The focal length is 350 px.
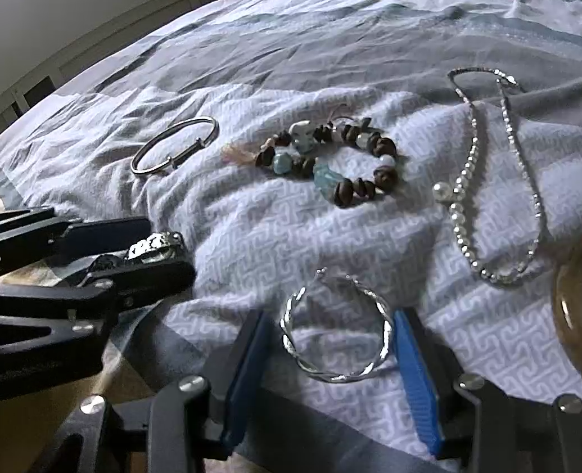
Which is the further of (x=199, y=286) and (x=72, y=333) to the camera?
(x=199, y=286)

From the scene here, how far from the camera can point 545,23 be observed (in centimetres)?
27.0

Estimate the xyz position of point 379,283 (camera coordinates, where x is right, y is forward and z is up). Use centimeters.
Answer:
(3.0, 11.2, -1.6)

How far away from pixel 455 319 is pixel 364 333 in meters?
0.029

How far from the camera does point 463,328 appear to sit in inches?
3.71

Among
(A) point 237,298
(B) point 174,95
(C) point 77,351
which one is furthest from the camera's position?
(B) point 174,95

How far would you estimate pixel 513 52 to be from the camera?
0.700ft

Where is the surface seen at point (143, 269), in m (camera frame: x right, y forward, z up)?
(-0.061, 0.133, -0.014)

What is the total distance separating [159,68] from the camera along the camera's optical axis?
0.393m

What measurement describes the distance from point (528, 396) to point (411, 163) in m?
0.109

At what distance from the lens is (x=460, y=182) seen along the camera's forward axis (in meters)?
0.133

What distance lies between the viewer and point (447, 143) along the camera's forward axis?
0.151 metres

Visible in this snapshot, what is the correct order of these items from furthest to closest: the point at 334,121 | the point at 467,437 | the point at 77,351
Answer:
the point at 334,121 → the point at 77,351 → the point at 467,437

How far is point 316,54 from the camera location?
10.83 inches

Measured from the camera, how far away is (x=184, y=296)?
0.135 m

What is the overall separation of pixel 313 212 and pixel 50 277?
162mm

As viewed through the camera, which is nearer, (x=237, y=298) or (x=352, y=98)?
(x=237, y=298)

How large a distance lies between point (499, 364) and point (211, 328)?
97mm

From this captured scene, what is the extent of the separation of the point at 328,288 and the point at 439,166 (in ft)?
0.254

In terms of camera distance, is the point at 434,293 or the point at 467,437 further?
the point at 434,293

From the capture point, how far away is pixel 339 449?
81mm

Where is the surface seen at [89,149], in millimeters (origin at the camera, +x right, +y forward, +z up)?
(-187, 271, 77)

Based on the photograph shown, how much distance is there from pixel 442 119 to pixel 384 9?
0.978 feet
